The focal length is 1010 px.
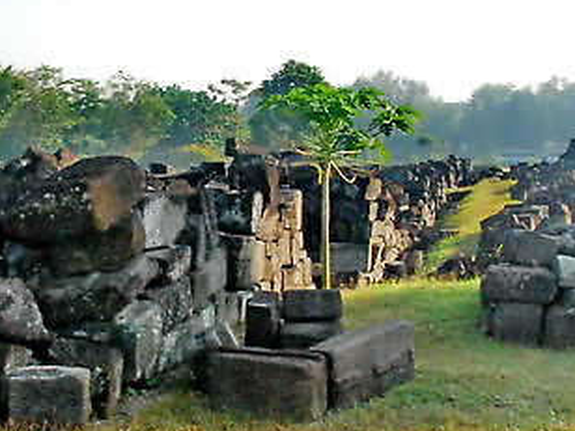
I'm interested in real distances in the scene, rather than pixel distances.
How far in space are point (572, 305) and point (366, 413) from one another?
486cm

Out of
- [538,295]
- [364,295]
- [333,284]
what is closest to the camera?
[538,295]

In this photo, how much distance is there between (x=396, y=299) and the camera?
15.2 meters

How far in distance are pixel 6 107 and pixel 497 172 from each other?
40588 mm

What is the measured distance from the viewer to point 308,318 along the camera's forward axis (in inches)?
454

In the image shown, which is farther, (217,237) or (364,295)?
(364,295)

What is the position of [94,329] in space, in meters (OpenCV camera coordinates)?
(-1.69, 1.00, 8.71)

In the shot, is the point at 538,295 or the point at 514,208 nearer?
the point at 538,295

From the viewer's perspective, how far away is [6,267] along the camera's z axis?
8809 millimetres

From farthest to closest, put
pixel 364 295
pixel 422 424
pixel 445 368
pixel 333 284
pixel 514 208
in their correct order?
pixel 514 208, pixel 333 284, pixel 364 295, pixel 445 368, pixel 422 424

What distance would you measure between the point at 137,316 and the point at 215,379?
89 cm

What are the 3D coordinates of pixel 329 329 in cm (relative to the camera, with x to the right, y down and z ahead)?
(44, 124, 1117)

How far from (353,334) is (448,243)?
1706cm

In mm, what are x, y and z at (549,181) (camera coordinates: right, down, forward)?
(9454, -1244, 38541)

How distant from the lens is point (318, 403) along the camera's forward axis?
28.3 feet

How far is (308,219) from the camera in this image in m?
22.6

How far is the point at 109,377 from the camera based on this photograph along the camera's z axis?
27.3ft

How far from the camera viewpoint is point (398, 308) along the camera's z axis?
14524 mm

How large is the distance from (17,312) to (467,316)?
24.1 ft

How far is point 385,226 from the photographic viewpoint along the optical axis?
79.5ft

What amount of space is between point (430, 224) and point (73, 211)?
71.4 ft

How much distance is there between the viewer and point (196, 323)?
10.7 m

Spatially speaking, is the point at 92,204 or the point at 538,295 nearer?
the point at 92,204
